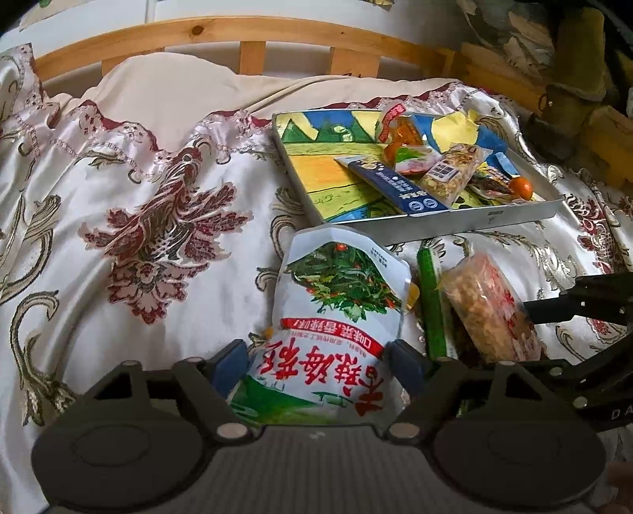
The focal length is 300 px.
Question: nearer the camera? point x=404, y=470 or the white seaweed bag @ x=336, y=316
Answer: point x=404, y=470

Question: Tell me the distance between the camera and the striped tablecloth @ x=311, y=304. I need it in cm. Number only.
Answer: no striped tablecloth in view

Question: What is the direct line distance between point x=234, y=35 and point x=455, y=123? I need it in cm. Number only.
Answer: 42.3

